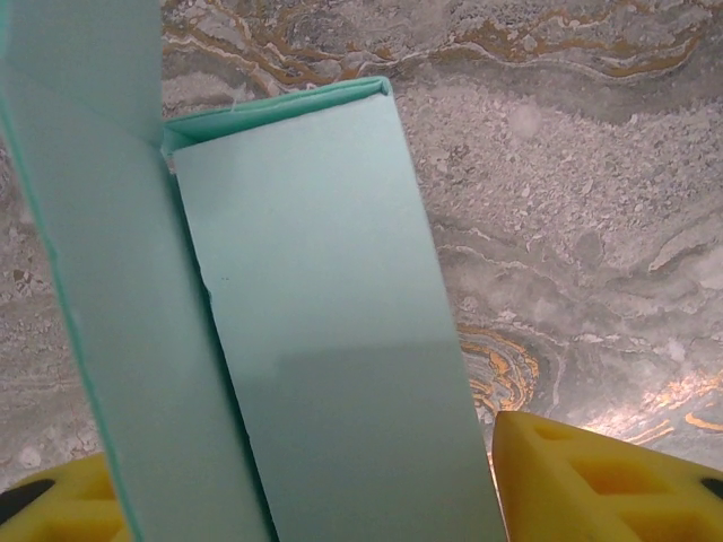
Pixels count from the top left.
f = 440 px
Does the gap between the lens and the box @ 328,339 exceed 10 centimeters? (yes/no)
no

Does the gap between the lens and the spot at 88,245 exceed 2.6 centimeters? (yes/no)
yes

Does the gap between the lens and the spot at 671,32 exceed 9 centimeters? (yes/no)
yes

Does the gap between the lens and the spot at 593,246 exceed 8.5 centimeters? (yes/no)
yes

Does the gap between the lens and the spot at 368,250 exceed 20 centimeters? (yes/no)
no

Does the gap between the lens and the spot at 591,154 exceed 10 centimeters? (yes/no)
yes

